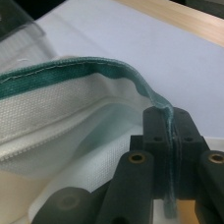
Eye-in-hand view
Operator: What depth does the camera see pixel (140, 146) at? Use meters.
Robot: 0.085 metres
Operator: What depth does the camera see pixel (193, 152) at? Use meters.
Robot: 0.075 metres
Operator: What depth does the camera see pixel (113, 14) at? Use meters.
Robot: 0.398 metres
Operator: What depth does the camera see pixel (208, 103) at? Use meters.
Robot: 0.223 metres
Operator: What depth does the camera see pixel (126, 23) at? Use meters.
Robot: 0.366 metres
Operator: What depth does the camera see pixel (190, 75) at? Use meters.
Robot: 0.253 metres
